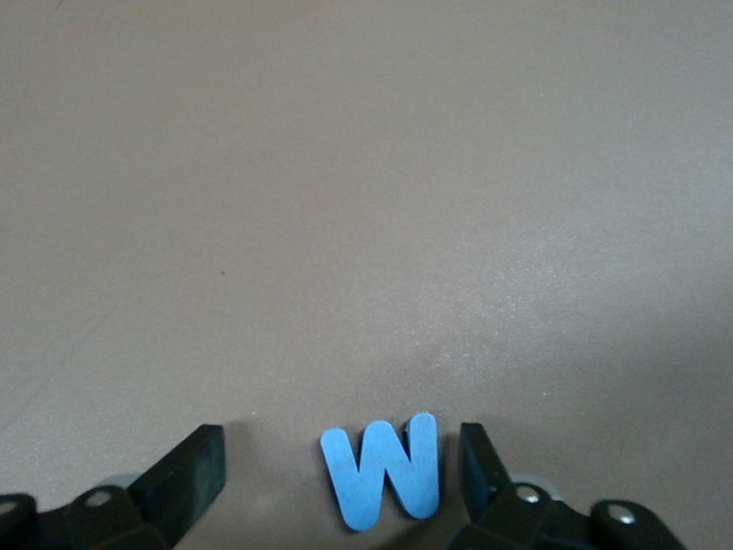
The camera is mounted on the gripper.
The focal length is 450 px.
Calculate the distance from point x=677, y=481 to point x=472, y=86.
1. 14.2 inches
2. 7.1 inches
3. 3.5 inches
2
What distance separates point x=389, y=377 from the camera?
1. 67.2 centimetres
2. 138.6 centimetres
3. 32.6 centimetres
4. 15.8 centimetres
4
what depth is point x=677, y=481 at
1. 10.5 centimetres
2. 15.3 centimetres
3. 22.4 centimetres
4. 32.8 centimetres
2
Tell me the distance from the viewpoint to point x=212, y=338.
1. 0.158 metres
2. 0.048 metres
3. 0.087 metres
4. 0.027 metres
1
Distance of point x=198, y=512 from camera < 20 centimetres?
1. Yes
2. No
1
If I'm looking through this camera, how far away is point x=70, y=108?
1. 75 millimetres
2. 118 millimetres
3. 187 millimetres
3
